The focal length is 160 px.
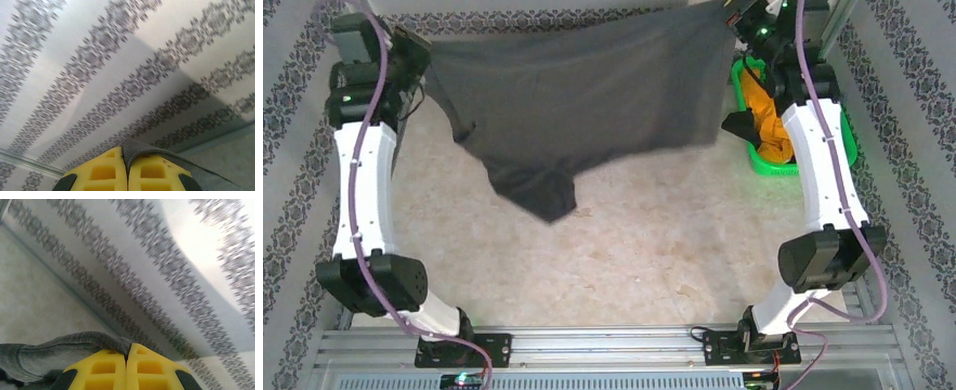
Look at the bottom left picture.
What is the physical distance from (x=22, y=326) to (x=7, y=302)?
72mm

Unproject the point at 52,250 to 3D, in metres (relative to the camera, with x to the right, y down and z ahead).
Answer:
(-0.221, -0.139, 0.477)

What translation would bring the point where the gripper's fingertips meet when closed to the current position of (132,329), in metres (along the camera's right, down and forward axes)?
(0.030, 0.102, 0.539)

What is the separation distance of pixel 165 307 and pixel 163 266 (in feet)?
0.486

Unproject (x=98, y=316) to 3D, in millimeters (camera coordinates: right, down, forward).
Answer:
(-102, 81, 613)

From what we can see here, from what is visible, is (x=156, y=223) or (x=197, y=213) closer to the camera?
(x=197, y=213)

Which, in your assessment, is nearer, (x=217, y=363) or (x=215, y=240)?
(x=215, y=240)

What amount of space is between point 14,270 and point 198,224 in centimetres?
48.2

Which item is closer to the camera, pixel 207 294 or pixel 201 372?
pixel 207 294

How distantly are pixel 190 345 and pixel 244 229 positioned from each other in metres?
0.428

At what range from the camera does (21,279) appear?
17.41 inches

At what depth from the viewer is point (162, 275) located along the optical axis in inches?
16.91

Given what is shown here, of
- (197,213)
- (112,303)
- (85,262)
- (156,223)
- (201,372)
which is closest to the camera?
(197,213)

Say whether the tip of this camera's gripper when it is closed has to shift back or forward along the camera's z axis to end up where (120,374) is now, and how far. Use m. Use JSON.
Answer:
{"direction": "back", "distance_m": 0.032}

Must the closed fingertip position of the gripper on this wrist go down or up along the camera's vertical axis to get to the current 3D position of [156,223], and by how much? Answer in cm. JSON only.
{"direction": "up", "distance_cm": 19.5}

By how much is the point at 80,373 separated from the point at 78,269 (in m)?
0.472

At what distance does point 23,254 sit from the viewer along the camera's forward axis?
0.468 meters

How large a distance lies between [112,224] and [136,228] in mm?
58

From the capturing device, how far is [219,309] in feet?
1.471

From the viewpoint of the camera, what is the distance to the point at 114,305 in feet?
1.858

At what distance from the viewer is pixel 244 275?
36.4 centimetres

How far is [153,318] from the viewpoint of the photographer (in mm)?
555

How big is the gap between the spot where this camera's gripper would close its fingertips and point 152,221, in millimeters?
326

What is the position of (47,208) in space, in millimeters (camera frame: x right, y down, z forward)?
(-197, -221, 394)

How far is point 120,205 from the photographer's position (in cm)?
34.2

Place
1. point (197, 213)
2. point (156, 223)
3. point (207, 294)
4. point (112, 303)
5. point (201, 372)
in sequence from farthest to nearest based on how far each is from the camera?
point (201, 372)
point (112, 303)
point (207, 294)
point (156, 223)
point (197, 213)

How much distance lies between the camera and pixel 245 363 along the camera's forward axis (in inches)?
22.46
